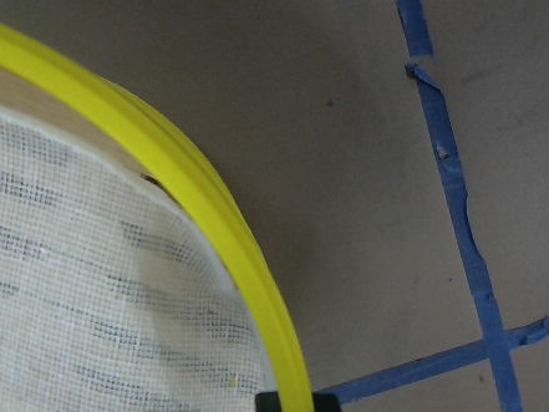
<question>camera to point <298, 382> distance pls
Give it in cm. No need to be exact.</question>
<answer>13 centimeters</answer>
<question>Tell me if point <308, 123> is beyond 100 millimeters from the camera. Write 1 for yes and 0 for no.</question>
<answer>1</answer>
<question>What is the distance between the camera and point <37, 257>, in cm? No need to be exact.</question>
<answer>16 centimeters</answer>
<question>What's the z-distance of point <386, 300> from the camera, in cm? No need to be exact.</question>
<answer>26 centimeters</answer>
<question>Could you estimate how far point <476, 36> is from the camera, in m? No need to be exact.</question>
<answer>0.25 meters</answer>
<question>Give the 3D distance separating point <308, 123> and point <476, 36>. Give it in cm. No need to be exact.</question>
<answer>8 centimeters</answer>
